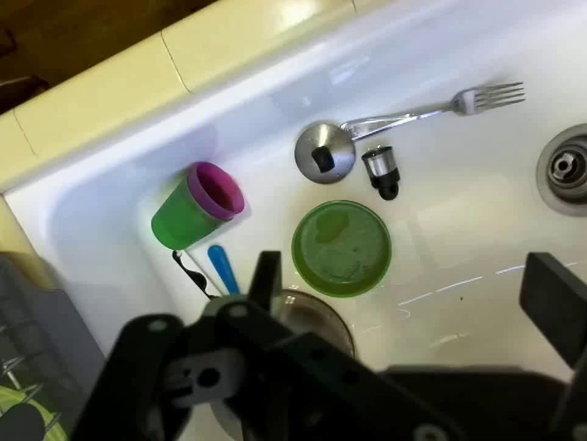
Quick one: the spot at pixel 87,175 nearer the lens than the small lid at 324,154? yes
distance camera the fork at 441,109
In centimetres, please. Roughly is fine. Digits only. 52
Guess how far the spot at pixel 452,124 is from the lens. In centimetres, please. Roughly is fine. Digits only. 52
Which is the more faraway one, the blue-handled utensil at 222,268 or the spot at pixel 147,76? blue-handled utensil at 222,268
What's the distance to the spot at pixel 145,199 from the camera position in centimetres? Roughly is fine. Digits only. 59
How much distance separates the camera from the kettle at 322,318 in centimetres? Roughly is fine. Digits only. 56
Which sits in front relative to the camera, the green bowl at 342,248 or the spot at pixel 301,56? spot at pixel 301,56
